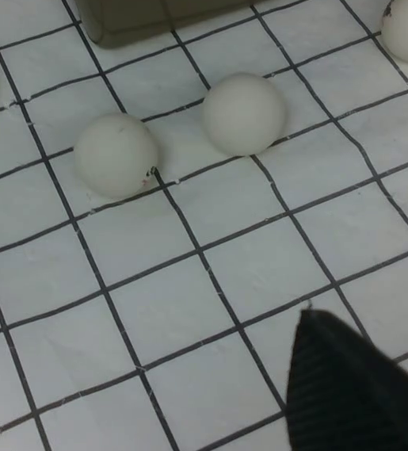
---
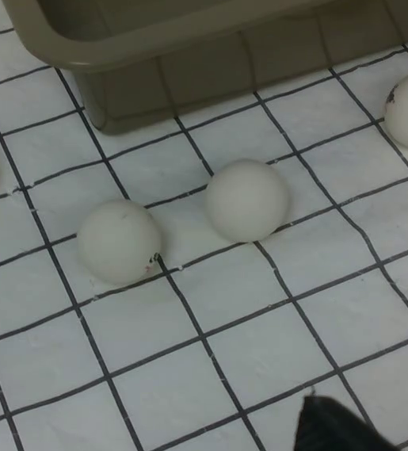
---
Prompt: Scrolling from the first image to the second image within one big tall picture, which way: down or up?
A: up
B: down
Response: A

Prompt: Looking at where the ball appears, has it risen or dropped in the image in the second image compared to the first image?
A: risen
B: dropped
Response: B

